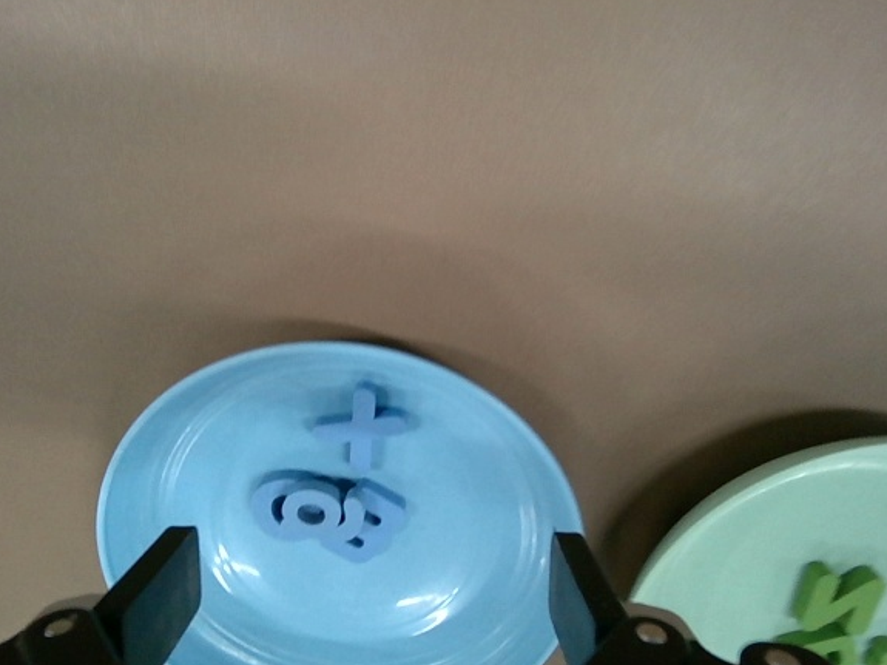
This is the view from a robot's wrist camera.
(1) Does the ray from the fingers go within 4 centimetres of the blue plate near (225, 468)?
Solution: no
